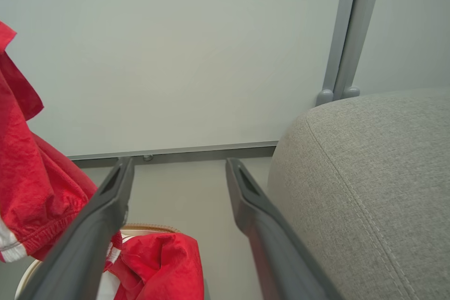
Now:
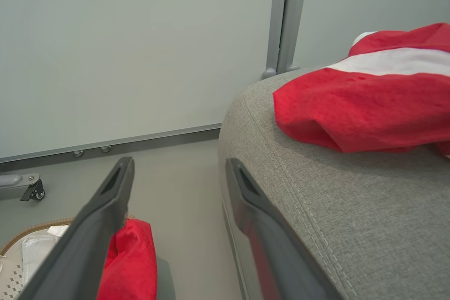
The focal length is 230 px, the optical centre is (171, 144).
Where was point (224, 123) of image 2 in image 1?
[281, 145]
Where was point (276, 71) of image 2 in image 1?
[333, 93]
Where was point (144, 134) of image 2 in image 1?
[187, 146]
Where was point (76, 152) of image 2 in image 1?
[119, 158]
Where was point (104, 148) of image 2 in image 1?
[146, 157]
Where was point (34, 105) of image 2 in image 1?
[87, 110]
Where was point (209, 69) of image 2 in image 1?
[260, 87]
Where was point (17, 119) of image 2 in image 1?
[71, 123]
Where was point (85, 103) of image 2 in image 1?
[135, 112]
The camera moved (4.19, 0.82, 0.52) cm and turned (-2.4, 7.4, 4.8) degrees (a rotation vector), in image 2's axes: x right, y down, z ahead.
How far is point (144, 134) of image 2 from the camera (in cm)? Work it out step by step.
Match in image 1: (187, 146)
Lens distortion: small
Without the rotation = (187, 146) rotated by (2.4, -7.4, -4.8) degrees = (157, 136)
Disparity in x = 157 - 144 = 13 px
Pixels from centre = 157 - 171 = -14 px
Depth = (focal length * move right - pixels from centre * move ahead) / disparity = (230 * 4.19 - (-14) * 0.52) / 13 = (963.7 - (-7.28)) / 13 = 970.98 / 13 = 74.7 cm
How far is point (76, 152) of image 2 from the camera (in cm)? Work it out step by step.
Match in image 1: (119, 158)
Lens distortion: small
Without the rotation = (119, 158) rotated by (2.4, -7.4, -4.8) degrees = (88, 154)
Disparity in x = 88 - 76 = 12 px
Pixels from centre = 88 - 171 = -83 px
Depth = (focal length * move right - pixels from centre * move ahead) / disparity = (230 * 4.19 - (-83) * 0.52) / 12 = (963.7 - (-43.16)) / 12 = 1006.86 / 12 = 83.9 cm
